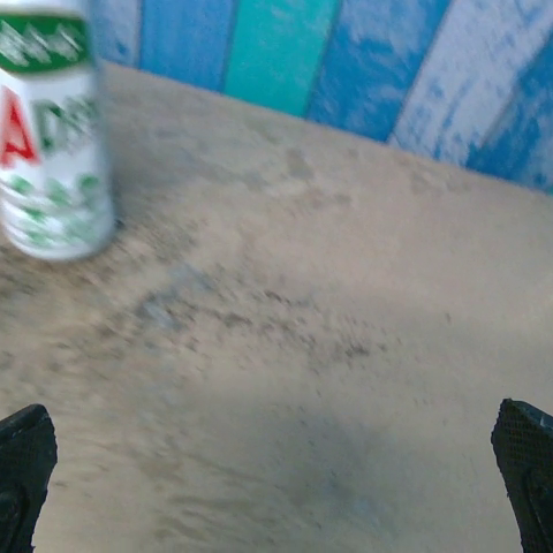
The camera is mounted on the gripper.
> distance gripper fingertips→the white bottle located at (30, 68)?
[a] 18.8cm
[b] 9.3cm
a
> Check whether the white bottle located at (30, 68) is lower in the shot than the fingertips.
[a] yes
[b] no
b
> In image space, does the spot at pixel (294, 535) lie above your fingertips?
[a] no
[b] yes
a
